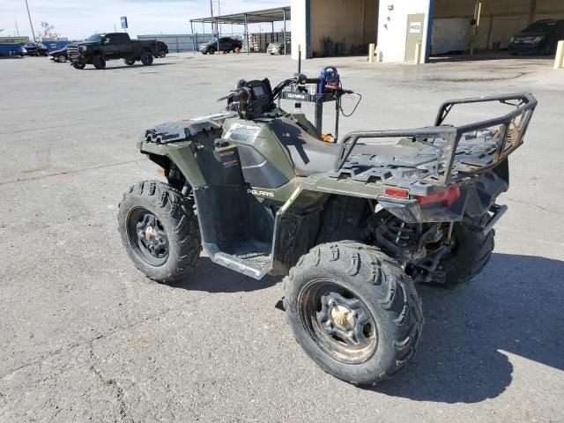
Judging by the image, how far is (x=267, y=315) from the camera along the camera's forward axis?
3436 mm

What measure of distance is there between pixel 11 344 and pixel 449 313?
3154 millimetres

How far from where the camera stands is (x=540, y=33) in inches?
1083

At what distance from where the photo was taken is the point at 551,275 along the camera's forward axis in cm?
385

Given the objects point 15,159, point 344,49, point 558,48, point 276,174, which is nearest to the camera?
point 276,174

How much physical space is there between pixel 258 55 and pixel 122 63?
12891mm

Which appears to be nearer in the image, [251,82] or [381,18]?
[251,82]

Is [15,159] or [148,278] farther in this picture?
[15,159]

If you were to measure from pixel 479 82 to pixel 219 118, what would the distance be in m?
15.2

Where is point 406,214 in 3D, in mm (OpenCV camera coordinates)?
(627, 16, 2270)

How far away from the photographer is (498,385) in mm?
2682

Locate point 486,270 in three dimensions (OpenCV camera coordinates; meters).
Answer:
(1.80, 0.52, 3.99)

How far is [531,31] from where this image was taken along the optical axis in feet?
92.5

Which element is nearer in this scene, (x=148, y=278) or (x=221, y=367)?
(x=221, y=367)

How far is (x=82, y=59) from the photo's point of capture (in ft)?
91.6

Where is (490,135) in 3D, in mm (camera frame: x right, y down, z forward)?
(1446, -529, 3133)

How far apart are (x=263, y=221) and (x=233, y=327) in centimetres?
84

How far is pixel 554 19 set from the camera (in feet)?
98.7

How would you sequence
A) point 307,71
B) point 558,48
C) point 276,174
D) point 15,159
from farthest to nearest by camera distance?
point 307,71 > point 558,48 > point 15,159 > point 276,174

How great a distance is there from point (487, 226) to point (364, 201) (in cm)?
80

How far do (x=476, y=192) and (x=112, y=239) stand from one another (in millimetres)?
3697

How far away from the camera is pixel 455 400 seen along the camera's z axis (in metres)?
2.59

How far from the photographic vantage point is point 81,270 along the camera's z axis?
13.7 ft
